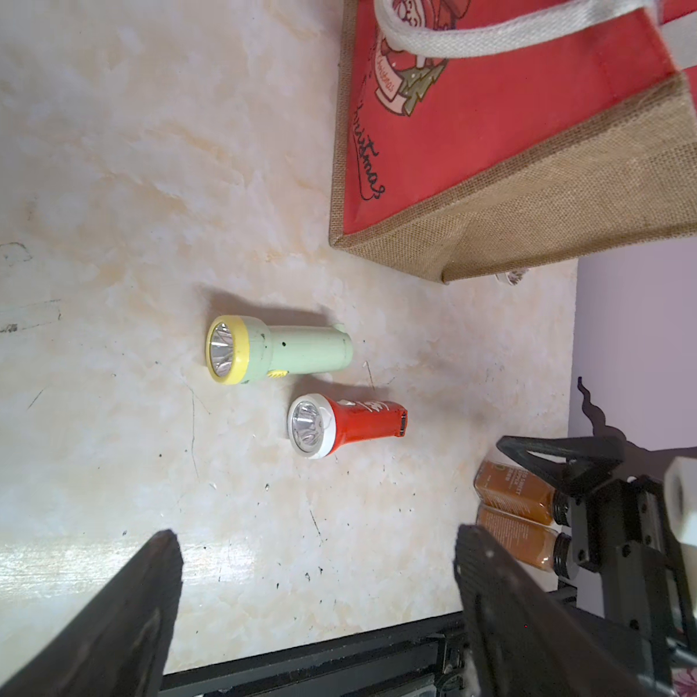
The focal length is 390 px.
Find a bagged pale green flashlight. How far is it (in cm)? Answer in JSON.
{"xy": [250, 349], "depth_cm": 25.8}
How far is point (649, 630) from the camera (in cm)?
21.3
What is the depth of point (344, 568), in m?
0.363
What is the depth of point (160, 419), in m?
0.265
